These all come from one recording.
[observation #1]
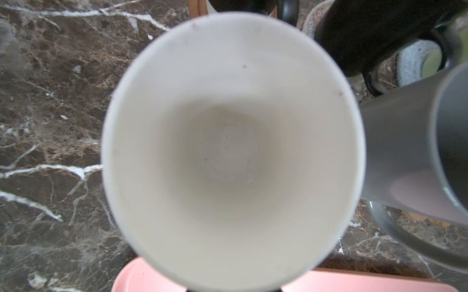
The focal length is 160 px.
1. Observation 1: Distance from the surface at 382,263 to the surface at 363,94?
19.0 cm.
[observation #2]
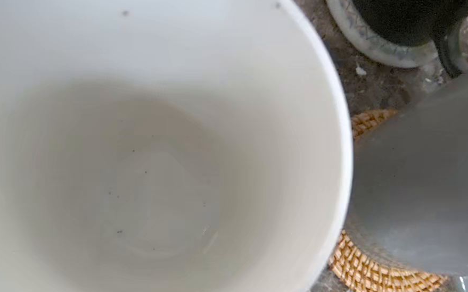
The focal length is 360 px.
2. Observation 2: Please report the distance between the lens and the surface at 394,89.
22.3 cm.
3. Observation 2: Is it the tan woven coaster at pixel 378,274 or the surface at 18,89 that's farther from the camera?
The tan woven coaster at pixel 378,274.
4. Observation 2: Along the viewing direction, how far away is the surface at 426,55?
22.8 cm.
